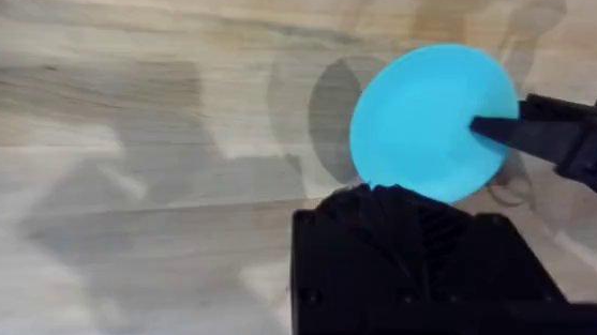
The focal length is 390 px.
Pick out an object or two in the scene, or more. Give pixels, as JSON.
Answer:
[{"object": "round disc", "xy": [430, 119]}]

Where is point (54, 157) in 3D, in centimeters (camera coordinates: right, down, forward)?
(-15.7, -0.6, 24.4)

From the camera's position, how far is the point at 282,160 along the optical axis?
12.19 inches

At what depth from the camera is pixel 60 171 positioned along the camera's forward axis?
24.6 centimetres

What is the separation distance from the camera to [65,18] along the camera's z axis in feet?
0.77

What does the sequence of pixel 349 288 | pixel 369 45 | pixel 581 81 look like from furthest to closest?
pixel 581 81, pixel 369 45, pixel 349 288

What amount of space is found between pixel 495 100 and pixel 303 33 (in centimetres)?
14.7

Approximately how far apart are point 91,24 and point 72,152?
8.3 cm

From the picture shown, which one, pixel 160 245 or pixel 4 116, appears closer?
pixel 4 116

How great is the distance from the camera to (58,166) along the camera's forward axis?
245 millimetres

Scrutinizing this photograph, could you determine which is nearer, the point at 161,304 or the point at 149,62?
the point at 149,62

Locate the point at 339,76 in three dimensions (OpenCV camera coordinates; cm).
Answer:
(3.3, -7.5, 32.3)

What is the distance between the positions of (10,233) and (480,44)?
16.44 inches

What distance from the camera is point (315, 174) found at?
323mm

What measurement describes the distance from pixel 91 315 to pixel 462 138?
0.29 m

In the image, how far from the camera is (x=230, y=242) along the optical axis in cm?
30.0

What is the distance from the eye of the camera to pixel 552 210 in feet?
1.48

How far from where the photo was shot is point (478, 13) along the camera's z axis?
379 millimetres
